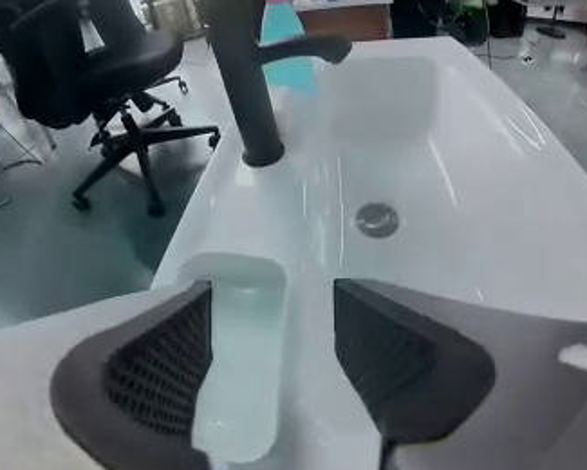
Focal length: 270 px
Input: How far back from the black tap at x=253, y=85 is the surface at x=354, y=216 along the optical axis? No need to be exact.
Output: 17 centimeters more distance.
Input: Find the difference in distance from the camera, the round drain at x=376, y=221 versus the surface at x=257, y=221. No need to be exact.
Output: Close to 13 centimeters.
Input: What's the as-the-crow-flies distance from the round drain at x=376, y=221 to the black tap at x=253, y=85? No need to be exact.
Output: Estimated: 25 centimeters.
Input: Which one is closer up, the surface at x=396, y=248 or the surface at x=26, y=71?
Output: The nearer one is the surface at x=396, y=248.
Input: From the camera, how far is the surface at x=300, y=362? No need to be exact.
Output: Its depth is about 18 centimeters.
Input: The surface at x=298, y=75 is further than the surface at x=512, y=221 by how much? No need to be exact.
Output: I'd say 10 centimeters.
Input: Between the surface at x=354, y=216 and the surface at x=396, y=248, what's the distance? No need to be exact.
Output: ~7 centimeters
